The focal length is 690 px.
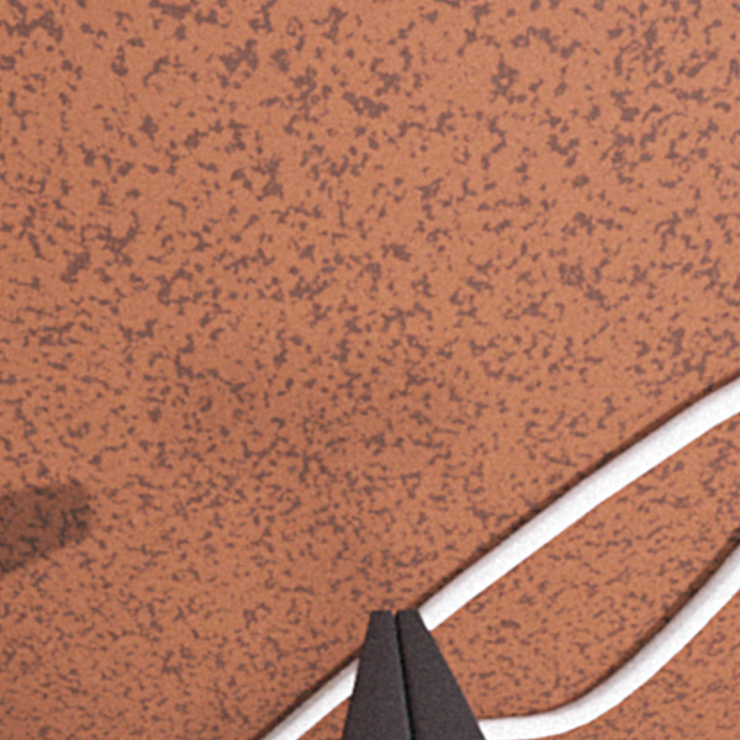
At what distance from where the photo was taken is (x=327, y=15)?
12.8 cm

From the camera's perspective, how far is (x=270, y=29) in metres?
0.128

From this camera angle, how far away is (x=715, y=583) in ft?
0.664

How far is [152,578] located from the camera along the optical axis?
0.191 m

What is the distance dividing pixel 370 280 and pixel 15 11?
0.083 m

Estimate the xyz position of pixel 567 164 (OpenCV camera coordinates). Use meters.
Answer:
(0.040, -0.042, 0.145)

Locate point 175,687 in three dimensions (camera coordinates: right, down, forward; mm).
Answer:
(-61, 100, 214)

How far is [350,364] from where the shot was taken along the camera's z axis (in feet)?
0.536

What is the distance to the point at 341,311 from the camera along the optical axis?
15.7cm

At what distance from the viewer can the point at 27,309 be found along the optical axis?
150 mm

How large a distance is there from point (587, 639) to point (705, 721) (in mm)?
66

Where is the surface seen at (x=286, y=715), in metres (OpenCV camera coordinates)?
(-0.028, 0.113, 0.224)

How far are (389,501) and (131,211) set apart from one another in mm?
97

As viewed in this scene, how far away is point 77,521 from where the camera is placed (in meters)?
0.180

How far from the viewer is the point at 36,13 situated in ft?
0.406
